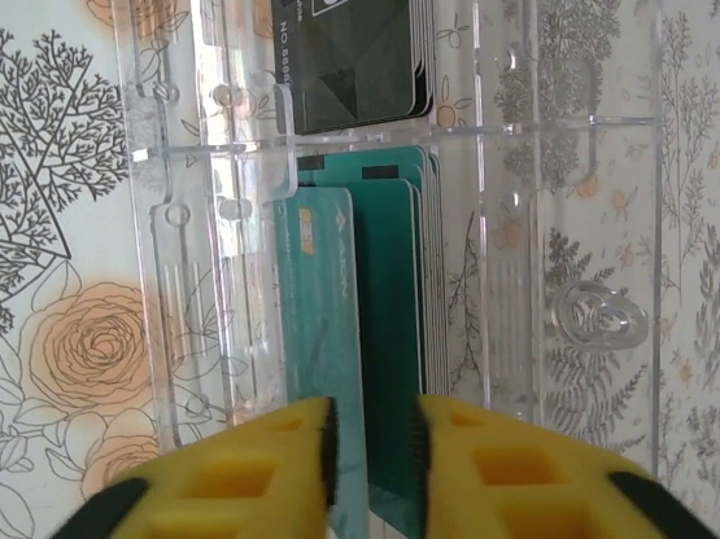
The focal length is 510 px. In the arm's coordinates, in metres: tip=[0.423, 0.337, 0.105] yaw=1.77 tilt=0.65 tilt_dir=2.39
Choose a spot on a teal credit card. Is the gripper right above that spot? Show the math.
Teal credit card: pixel (315, 220)
Where the gripper would land: (332, 390)
Error right in the picture ≈ 0.000 m
Error up in the picture ≈ 0.037 m
Picture right, in the arm's axes = (cos(yaw), sin(yaw)) = (cos(1.77), sin(1.77)) = (-0.198, 0.980)
Picture up, in the arm's axes = (-sin(yaw), cos(yaw)) = (-0.980, -0.198)
Move = error right * picture right + error up * picture up = 0.000 * (-0.198, 0.980) + 0.037 * (-0.980, -0.198) = (-0.036, -0.007) m
New position = tip + move = (0.423, 0.337) + (-0.036, -0.007) = (0.387, 0.330) m
Length of the move = sqrt((-0.036)^2 + (-0.007)^2) = 0.037 m
Lined up (within 0.02 m)? 0.037 >= 0.02, so no
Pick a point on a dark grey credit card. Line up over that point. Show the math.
Dark grey credit card: pixel (344, 30)
Where the gripper would land: (332, 390)
Error right in the picture ≈ 0.011 m
Error up in the picture ≈ 0.080 m
Picture right, in the arm's axes = (cos(yaw), sin(yaw)) = (cos(1.77), sin(1.77)) = (-0.198, 0.980)
Picture up, in the arm's axes = (-sin(yaw), cos(yaw)) = (-0.980, -0.198)
Move = error right * picture right + error up * picture up = 0.011 * (-0.198, 0.980) + 0.080 * (-0.980, -0.198) = (-0.081, -0.005) m
New position = tip + move = (0.423, 0.337) + (-0.081, -0.005) = (0.342, 0.332) m
Length of the move = sqrt((-0.081)^2 + (-0.005)^2) = 0.081 m
Already lined up (within 0.02 m)? 0.081 >= 0.02, so no
